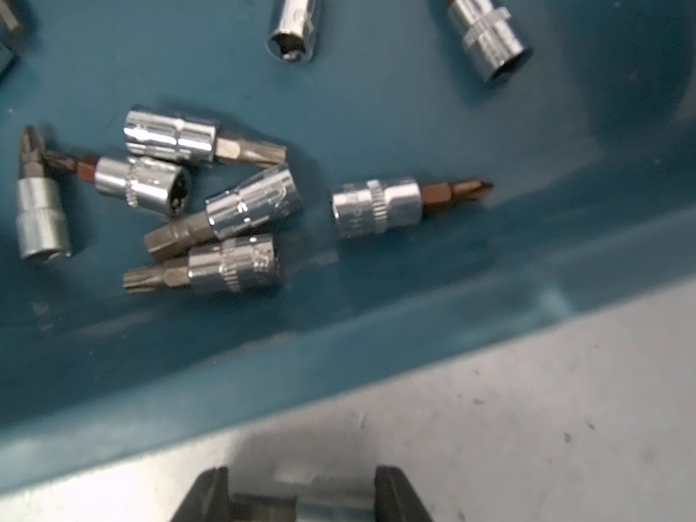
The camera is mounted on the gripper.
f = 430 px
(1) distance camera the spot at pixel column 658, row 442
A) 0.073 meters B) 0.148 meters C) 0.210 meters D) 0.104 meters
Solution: D
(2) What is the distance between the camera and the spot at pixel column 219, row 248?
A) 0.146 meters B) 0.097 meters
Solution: B
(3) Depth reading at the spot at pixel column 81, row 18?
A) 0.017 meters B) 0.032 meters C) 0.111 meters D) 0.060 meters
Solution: C
